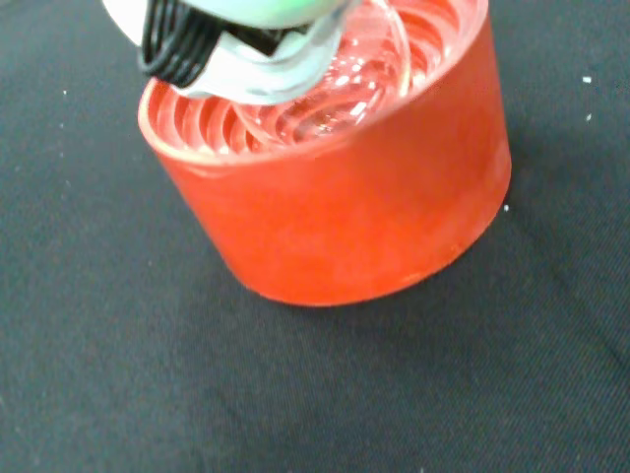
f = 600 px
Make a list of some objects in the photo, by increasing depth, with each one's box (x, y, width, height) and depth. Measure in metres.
1. red plastic bowl: [139, 0, 372, 305], 0.137 m
2. clear plastic cup: [234, 0, 176, 146], 0.166 m

